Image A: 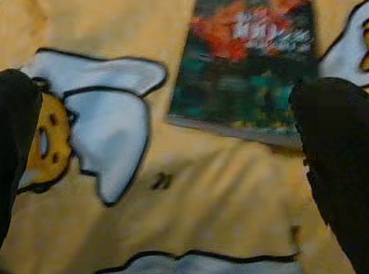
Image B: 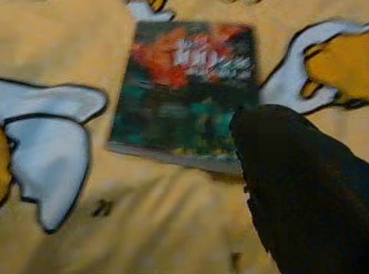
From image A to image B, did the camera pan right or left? right
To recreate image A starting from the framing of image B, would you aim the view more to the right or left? left
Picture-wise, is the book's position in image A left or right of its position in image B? right
